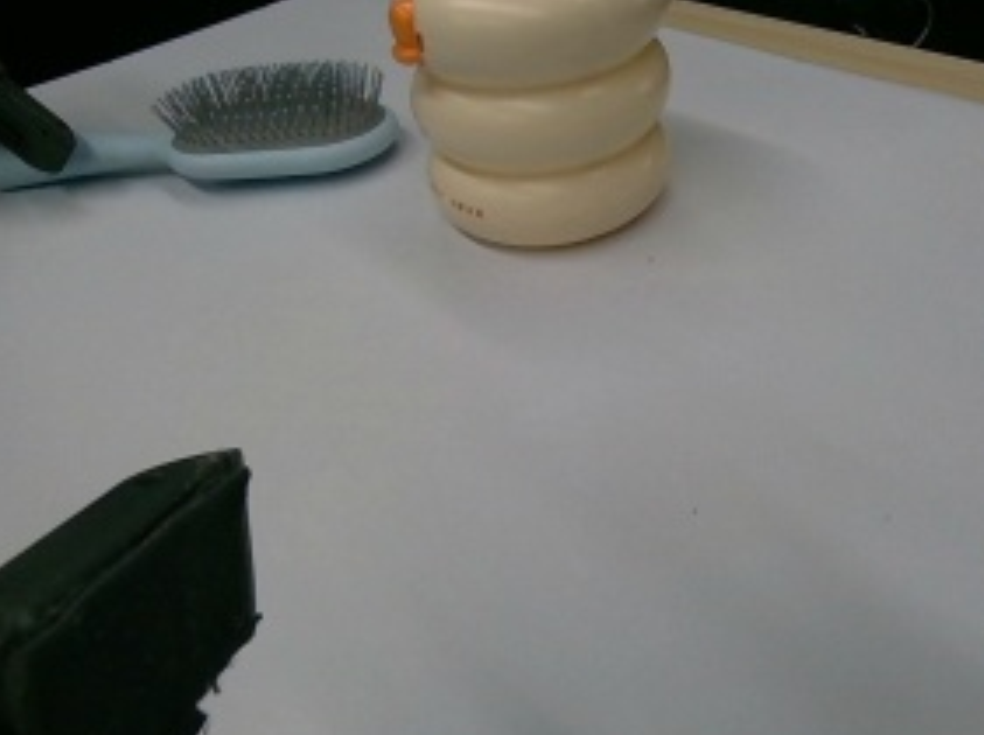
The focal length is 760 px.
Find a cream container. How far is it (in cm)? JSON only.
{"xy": [544, 68], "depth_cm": 25.4}
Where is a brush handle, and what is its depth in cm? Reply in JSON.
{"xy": [110, 152], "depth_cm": 39.5}
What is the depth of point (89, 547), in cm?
6.6
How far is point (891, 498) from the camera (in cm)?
20.8
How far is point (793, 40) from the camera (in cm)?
48.8
